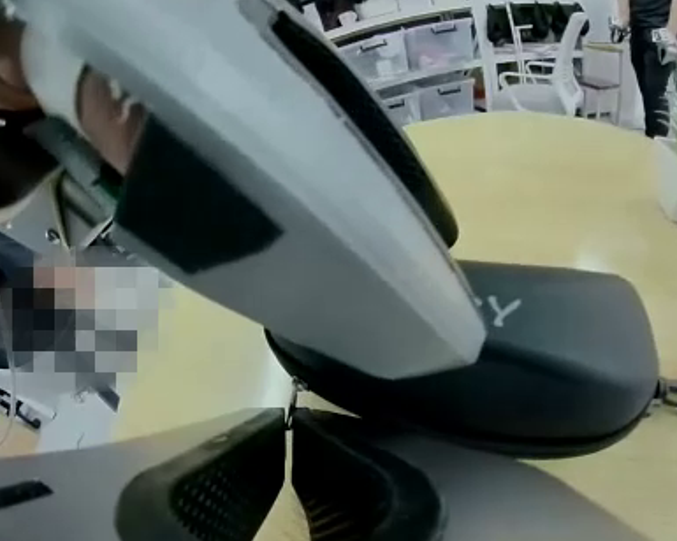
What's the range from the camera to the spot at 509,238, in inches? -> 6.9in
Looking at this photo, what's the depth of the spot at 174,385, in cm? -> 16.1cm
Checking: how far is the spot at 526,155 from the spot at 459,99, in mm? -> 2188mm
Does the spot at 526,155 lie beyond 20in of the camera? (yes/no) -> no
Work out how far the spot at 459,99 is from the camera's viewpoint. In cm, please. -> 187.6cm
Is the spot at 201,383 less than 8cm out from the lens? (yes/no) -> no
